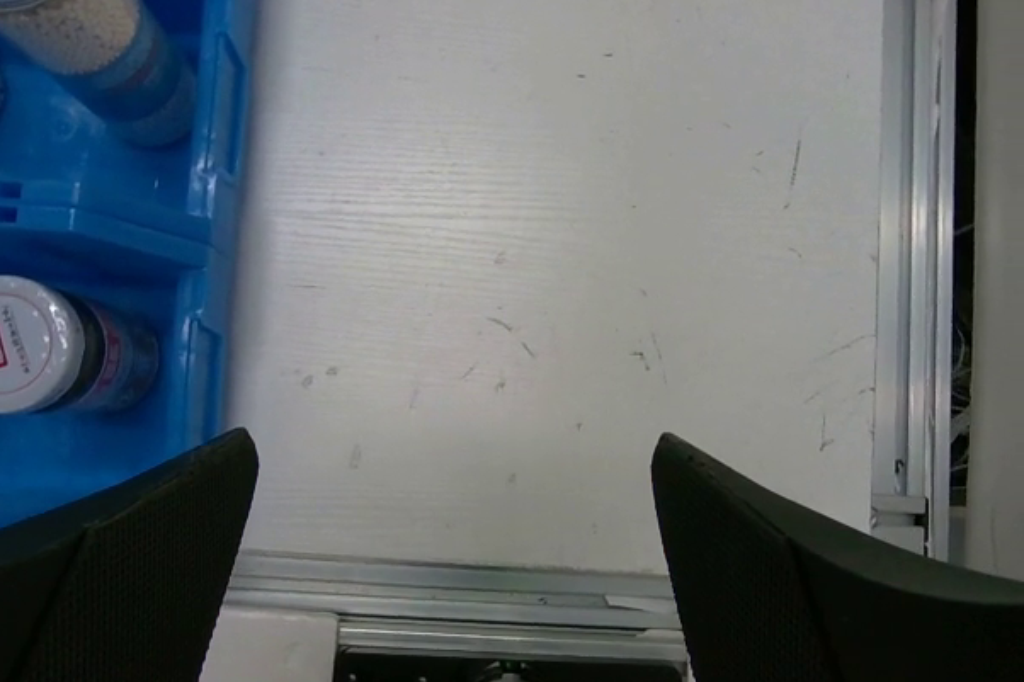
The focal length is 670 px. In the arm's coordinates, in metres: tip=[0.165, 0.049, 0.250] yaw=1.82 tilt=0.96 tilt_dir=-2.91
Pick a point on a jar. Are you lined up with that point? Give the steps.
Jar: at (21, 346)
Spot straight below the gripper: (458, 432)
Offset right in the image ≈ -0.191 m
Offset up in the image ≈ 0.037 m
Image right, in the arm's axes = (cos(yaw), sin(yaw)) = (cos(1.82), sin(1.82)) = (-0.247, 0.969)
Image up, in the arm's axes = (-sin(yaw), cos(yaw)) = (-0.969, -0.247)
Move = offset right · image right + offset up · image up = -0.191 · (-0.247, 0.969) + 0.037 · (-0.969, -0.247) = (0.011, -0.194) m
New position = tip + move = (0.165, 0.049) + (0.011, -0.194) = (0.176, -0.145) m
Distance to move = √(0.011² + (-0.194)²) = 0.194 m
Lined up (within 0.02 m)? 0.194 ≥ 0.02, so no
